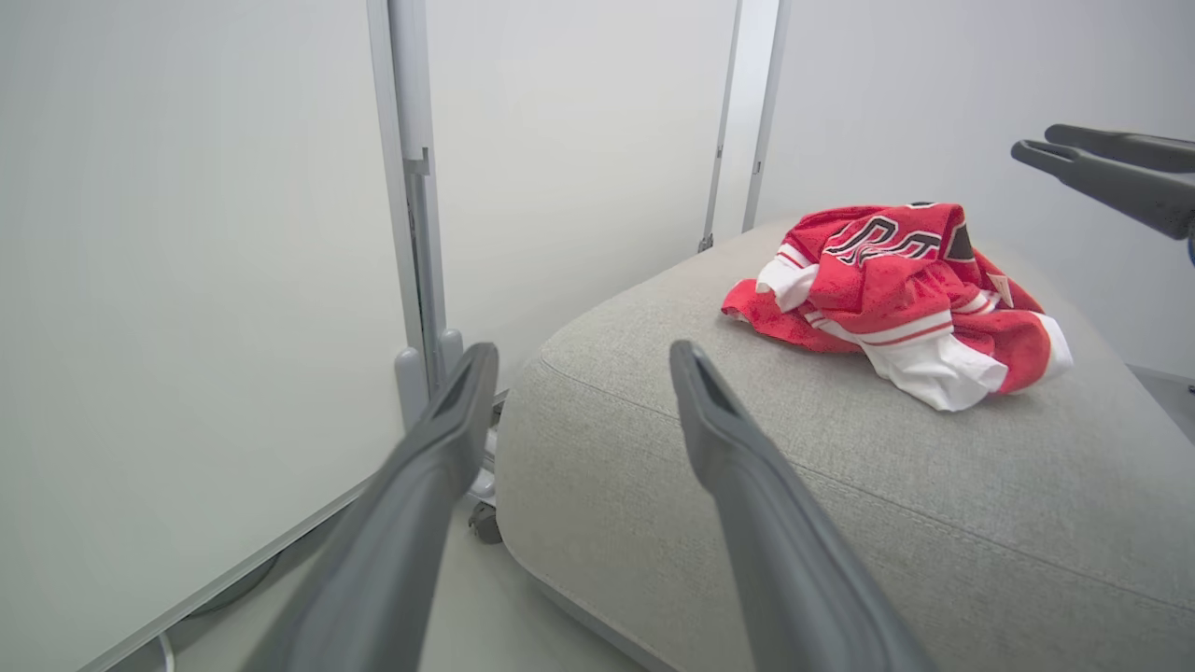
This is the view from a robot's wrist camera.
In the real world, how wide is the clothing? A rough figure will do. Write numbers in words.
Fourteen centimetres
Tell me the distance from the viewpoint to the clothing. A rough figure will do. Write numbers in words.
Thirty-two centimetres
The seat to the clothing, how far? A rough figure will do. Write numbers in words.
Twenty-five centimetres
